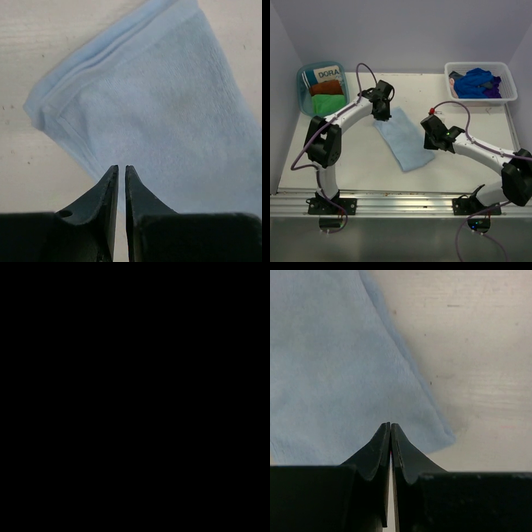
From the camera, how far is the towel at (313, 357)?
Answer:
21.0 cm
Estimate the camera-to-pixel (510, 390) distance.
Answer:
19.8 cm
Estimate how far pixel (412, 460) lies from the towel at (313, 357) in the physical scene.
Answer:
16.4 cm
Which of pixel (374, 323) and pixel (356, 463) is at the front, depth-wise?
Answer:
Pixel (356, 463)
